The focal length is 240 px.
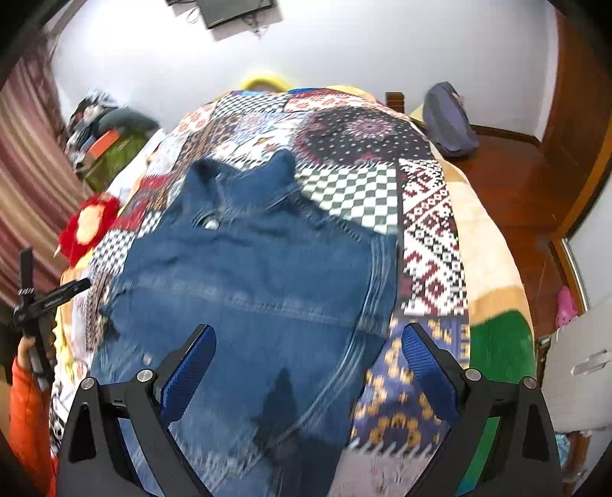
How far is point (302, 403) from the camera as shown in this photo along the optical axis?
0.172 m

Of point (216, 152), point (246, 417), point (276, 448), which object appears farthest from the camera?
point (216, 152)

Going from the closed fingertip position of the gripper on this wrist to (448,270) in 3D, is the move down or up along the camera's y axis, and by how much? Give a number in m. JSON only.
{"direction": "up", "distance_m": 0.025}

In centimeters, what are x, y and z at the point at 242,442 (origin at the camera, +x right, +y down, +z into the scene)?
(-5.2, 14.4, 13.8)

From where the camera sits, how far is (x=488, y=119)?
109.2 cm

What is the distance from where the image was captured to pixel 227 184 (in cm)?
34.1

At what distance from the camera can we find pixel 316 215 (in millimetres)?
299

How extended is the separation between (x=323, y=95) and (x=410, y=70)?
0.976 metres

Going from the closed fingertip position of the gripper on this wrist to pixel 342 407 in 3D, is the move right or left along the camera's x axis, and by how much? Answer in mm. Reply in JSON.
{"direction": "right", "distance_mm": 27}

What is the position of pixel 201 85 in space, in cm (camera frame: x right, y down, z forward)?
(-71.5, -115.1, 112.6)

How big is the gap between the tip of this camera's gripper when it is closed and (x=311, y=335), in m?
0.081

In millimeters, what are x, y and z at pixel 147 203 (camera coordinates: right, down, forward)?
(-393, -135, 464)

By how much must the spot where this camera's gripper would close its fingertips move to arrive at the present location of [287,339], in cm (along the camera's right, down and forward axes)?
(-2.1, 3.8, 8.0)

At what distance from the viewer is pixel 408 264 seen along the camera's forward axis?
234mm

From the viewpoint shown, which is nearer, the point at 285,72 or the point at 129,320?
the point at 129,320

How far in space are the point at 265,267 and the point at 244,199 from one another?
121 millimetres

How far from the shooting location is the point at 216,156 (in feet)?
1.343

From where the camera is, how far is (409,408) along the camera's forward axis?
15.6cm

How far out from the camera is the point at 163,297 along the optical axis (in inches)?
11.02

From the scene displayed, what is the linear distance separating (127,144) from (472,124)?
8.279 ft

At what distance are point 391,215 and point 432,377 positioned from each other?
22.8 cm

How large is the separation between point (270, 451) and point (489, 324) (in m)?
0.219

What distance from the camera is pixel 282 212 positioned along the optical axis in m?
0.304

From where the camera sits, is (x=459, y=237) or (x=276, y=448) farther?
(x=459, y=237)

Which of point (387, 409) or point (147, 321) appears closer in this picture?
point (387, 409)

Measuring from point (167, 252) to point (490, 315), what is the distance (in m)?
0.434

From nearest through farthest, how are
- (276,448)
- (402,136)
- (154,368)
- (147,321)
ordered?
(276,448), (154,368), (147,321), (402,136)
